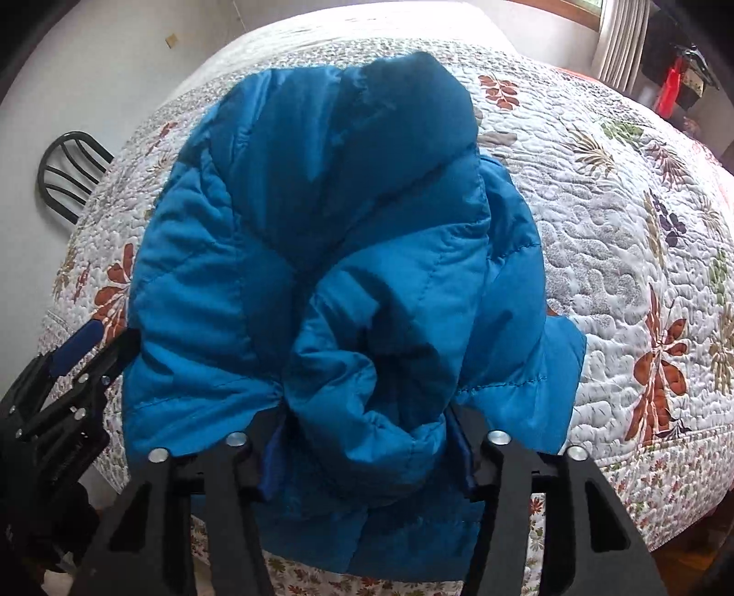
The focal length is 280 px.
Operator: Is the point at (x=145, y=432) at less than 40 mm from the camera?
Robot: No
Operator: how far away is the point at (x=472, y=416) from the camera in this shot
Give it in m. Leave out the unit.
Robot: 0.086
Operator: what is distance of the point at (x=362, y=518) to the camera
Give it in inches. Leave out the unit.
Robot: 3.7
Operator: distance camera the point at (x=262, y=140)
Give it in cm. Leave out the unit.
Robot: 10.4
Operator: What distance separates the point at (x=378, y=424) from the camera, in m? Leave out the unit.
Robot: 0.080
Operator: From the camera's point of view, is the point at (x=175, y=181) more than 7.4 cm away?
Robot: Yes
